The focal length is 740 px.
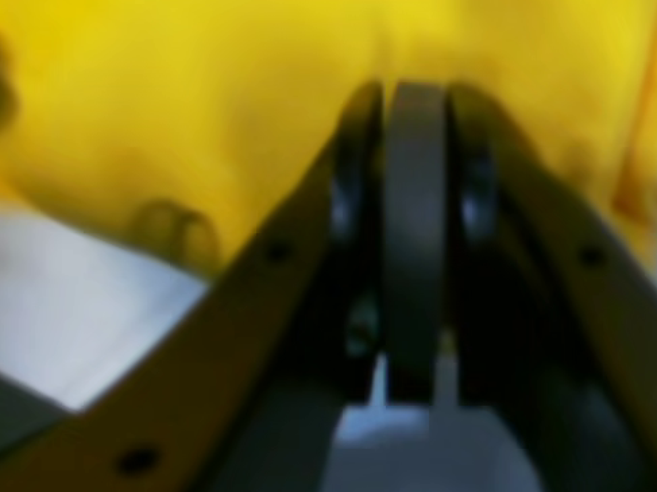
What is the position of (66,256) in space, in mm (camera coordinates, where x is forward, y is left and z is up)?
(222, 72, -2)

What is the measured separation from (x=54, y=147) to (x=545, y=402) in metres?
0.17

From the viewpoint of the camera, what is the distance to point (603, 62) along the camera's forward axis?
0.13m

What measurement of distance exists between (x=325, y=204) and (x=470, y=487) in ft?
0.32

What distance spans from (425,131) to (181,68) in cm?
10.0

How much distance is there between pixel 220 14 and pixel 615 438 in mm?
136

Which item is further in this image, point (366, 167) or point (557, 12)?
point (557, 12)

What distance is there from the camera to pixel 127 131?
0.637 ft

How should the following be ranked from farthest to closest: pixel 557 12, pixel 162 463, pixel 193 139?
pixel 193 139, pixel 557 12, pixel 162 463

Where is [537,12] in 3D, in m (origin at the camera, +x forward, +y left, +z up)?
(0.131, -0.039, 0.043)

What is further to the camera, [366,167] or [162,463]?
[366,167]

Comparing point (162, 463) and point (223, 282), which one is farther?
point (223, 282)

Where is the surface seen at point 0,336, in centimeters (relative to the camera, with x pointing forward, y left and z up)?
(24.9, 10.0, -2.7)

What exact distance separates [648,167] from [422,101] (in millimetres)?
52

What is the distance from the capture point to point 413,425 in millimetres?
169

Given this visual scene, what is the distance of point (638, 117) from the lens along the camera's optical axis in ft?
0.41

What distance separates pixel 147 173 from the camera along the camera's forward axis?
0.19 metres

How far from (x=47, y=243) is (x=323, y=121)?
4.06 inches

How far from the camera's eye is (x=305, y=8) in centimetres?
15.7

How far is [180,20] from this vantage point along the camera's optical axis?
0.18 m

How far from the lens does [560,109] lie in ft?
0.44

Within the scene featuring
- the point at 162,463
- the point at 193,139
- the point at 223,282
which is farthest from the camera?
the point at 193,139

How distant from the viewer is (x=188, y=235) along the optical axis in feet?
0.64
